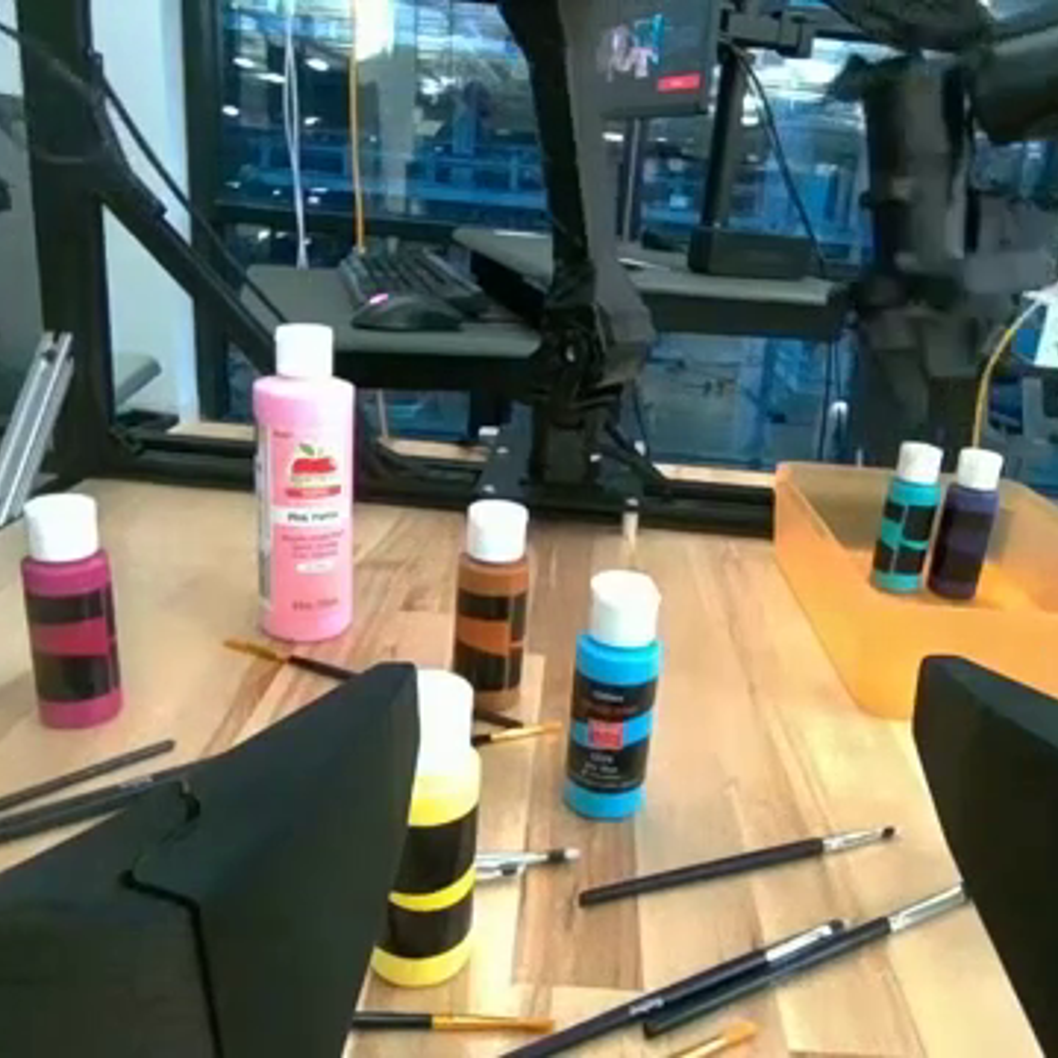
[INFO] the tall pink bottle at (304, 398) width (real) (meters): 0.046
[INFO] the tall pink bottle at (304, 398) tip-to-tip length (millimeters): 163
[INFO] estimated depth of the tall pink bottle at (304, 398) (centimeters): 46.5
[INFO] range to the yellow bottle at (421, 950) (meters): 0.297
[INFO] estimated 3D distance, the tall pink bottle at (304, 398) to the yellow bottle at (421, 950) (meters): 0.272
